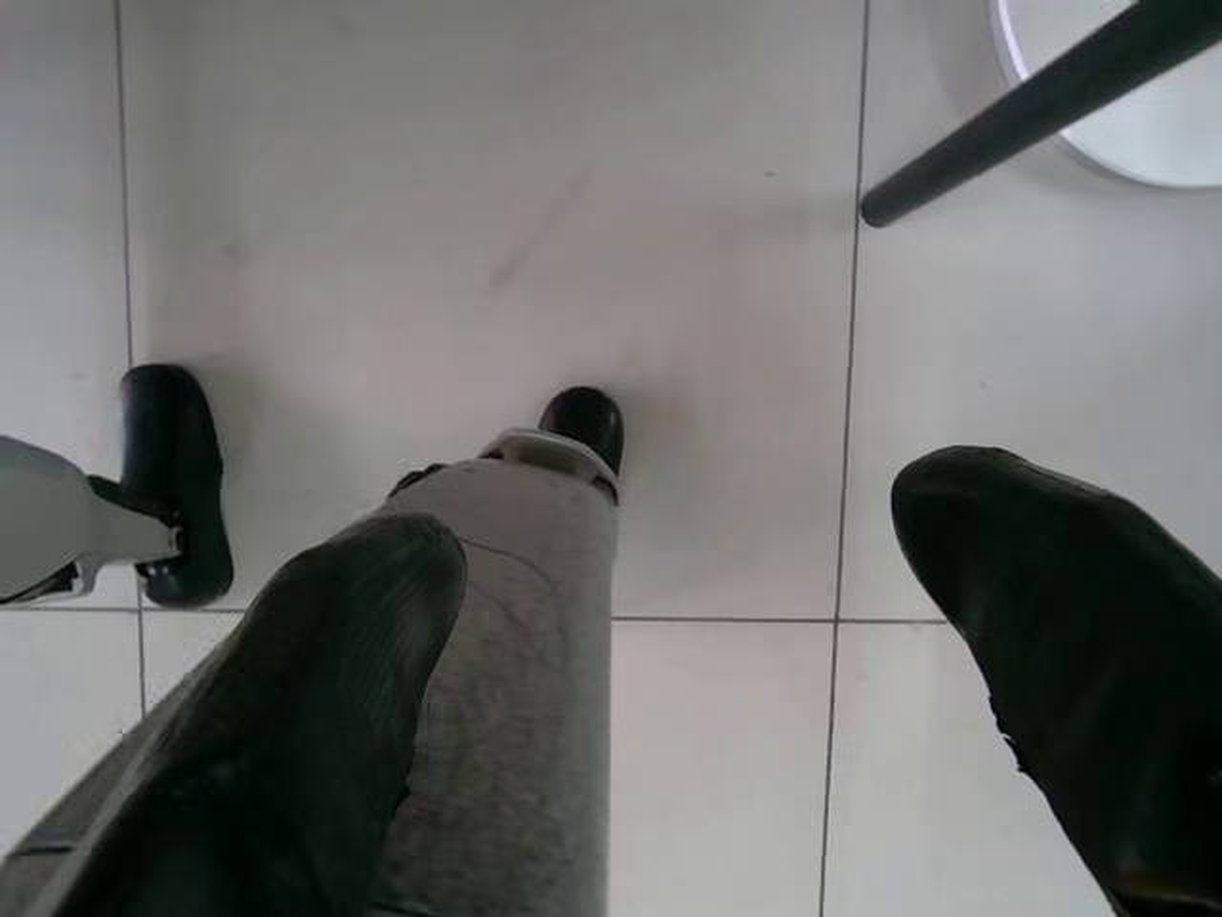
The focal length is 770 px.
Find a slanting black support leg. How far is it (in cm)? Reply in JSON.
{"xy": [1152, 37], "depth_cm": 23.6}
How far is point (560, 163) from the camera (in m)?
0.563
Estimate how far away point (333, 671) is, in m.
0.066
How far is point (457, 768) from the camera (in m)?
0.098
